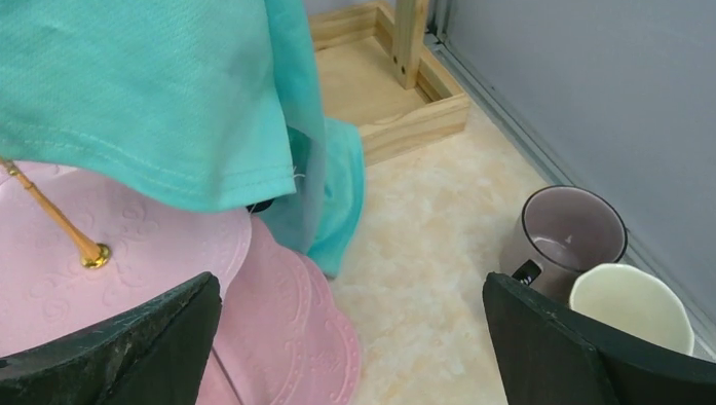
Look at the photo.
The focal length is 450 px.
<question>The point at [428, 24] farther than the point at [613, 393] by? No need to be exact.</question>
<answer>642 mm</answer>
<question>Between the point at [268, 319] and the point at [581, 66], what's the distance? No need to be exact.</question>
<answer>439 mm</answer>
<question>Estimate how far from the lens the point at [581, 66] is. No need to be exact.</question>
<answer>501 mm</answer>
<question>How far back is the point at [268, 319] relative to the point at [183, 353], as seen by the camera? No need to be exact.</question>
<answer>190 mm</answer>
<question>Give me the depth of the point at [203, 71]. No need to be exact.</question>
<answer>166 mm</answer>
